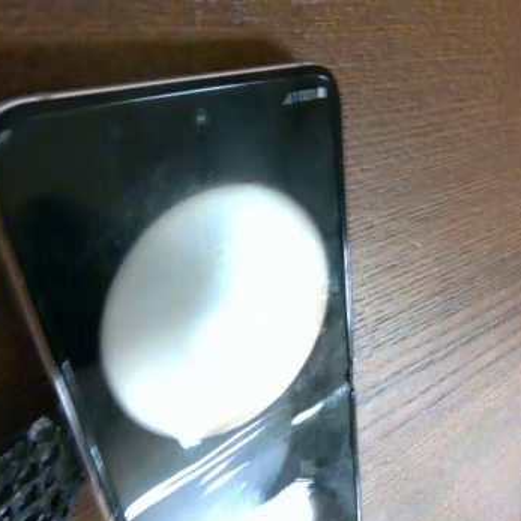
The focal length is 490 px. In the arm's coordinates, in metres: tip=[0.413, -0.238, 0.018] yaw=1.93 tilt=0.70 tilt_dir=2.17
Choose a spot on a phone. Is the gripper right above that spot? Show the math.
Phone: at (159, 185)
Spot straight below the gripper: (248, 393)
Error right in the image ≈ -0.017 m
Error up in the image ≈ 0.048 m
Image right, in the arm's axes = (cos(yaw), sin(yaw)) = (cos(1.93), sin(1.93)) = (-0.352, 0.936)
Image up, in the arm's axes = (-sin(yaw), cos(yaw)) = (-0.936, -0.352)
Move = error right · image right + error up · image up = -0.017 · (-0.352, 0.936) + 0.048 · (-0.936, -0.352) = (-0.039, -0.033) m
Target = tip + move = (0.413, -0.238) + (-0.039, -0.033) = (0.374, -0.271) m
Distance to move = √((-0.039)² + (-0.033)²) = 0.051 m
Lined up (within 0.02 m)? 0.051 ≥ 0.02, so no
